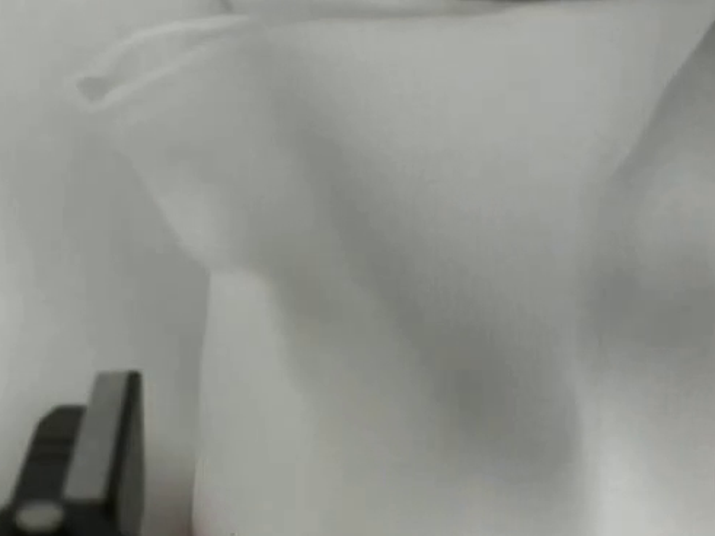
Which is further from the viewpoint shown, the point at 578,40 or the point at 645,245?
the point at 645,245

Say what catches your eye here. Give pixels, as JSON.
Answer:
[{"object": "white towel", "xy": [428, 216]}]

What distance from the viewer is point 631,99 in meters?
0.182

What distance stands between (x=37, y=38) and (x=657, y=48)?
0.383 feet

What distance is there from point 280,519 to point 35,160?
0.092 m

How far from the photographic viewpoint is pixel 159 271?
224 millimetres

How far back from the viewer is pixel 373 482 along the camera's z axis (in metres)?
0.226

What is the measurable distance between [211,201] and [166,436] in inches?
2.41

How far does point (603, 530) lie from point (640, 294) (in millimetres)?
55

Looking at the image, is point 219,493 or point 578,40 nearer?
point 578,40

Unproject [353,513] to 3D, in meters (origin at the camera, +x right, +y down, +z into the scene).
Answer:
(-0.001, 0.052, 0.227)

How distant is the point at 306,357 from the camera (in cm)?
21.6

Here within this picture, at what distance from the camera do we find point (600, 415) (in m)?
0.232

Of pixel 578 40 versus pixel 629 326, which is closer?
pixel 578 40

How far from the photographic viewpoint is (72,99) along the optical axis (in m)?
0.214

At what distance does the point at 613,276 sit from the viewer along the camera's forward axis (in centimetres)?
22.5

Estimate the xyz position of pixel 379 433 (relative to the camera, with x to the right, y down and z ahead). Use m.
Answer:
(0.004, 0.034, 0.223)

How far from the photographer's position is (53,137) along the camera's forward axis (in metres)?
0.215
